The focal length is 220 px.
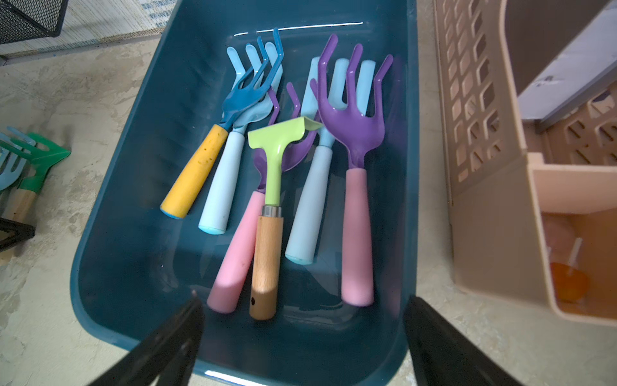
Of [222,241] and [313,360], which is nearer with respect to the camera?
[313,360]

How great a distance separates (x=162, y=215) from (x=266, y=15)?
0.849 ft

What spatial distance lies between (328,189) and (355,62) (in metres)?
0.118

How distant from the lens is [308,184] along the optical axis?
20.2 centimetres

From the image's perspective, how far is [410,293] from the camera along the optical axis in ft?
0.394

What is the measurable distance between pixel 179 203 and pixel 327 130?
0.165m

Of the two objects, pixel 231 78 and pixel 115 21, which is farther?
pixel 115 21

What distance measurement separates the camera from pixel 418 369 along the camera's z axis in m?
0.089

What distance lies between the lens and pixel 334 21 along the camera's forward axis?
0.271m

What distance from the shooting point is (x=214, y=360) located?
0.132 m

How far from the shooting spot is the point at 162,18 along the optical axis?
14.30 inches

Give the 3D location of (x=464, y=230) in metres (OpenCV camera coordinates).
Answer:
(0.124, 0.028, 0.169)

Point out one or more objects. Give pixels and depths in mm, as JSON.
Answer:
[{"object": "yellow handle", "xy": [200, 166], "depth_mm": 234}, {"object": "storage box", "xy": [110, 234], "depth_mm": 187}, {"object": "lime-green hoe", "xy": [273, 160], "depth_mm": 195}]

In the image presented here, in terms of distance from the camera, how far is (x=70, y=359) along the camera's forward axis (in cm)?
22.7

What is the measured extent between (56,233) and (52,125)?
182mm

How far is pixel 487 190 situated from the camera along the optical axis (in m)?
0.141

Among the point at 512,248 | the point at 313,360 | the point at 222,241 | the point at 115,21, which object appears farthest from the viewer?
the point at 115,21

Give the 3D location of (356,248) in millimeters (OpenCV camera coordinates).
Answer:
(42, 43, 177)
